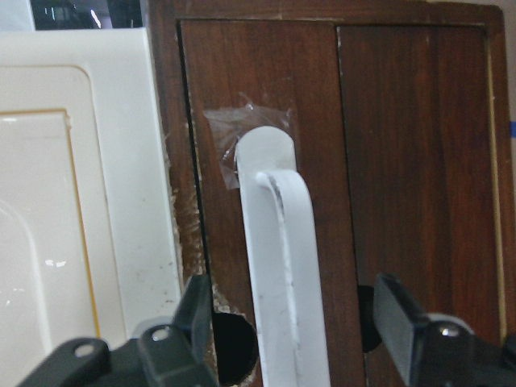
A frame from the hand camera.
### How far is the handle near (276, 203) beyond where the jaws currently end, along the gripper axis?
0.8 cm

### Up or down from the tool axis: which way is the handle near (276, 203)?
Up

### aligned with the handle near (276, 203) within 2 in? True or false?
True

